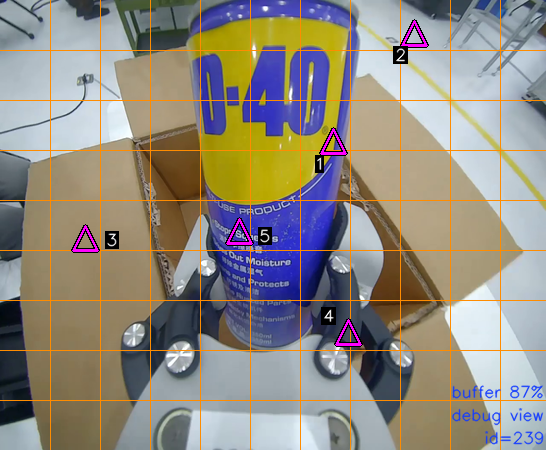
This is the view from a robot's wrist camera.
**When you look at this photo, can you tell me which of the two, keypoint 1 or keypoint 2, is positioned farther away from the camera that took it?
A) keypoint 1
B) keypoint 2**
B

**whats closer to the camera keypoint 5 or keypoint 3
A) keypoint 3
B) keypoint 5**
B

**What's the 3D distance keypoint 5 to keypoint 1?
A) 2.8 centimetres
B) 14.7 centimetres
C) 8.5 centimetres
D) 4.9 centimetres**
D

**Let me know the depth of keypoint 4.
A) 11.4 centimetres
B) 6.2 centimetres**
B

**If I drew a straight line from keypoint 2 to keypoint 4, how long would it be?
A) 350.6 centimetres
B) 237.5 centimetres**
A

